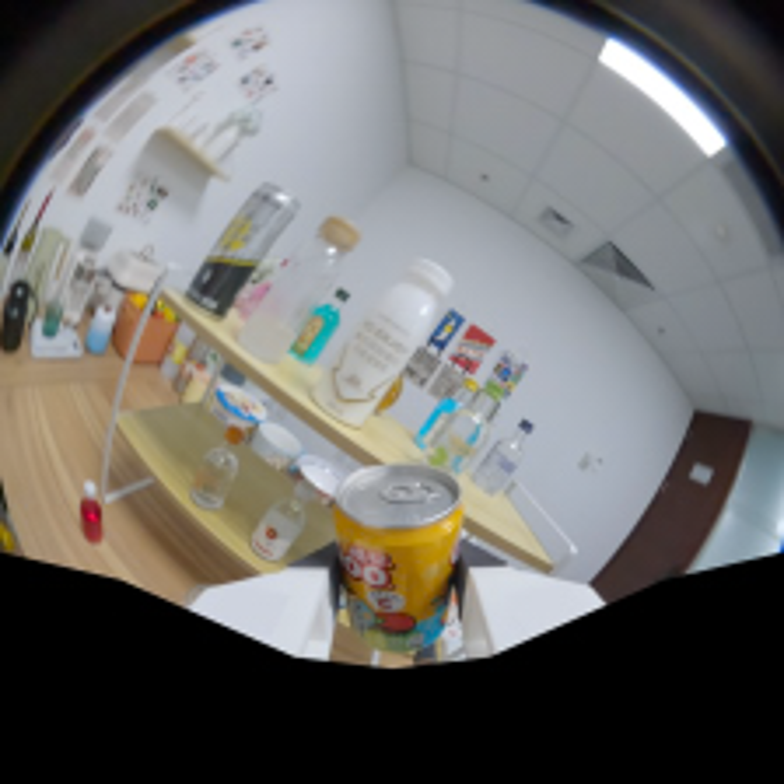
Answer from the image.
1. A guess about which side of the big white bottle at (390,341) the dark bottle at (243,250) is on turned out incorrect. Which side was guessed, right or left?
a: right
b: left
a
2. If the robot finishes with the dark bottle at (243,250) and moves on to the big white bottle at (390,341), is its sideways motion in the image to the left or right?
a: right
b: left
a
3. Suppose the image is mirrored top-to-bottom; is the yellow can at (400,558) then positioned higher in it than the dark bottle at (243,250)?
a: no
b: yes
b
